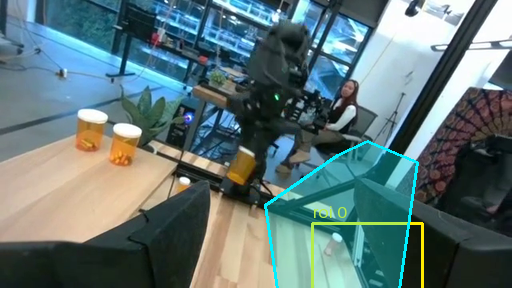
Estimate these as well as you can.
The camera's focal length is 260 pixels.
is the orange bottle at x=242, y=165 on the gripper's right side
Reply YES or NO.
NO
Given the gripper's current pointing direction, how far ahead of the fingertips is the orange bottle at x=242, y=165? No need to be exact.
Roughly 0.40 metres
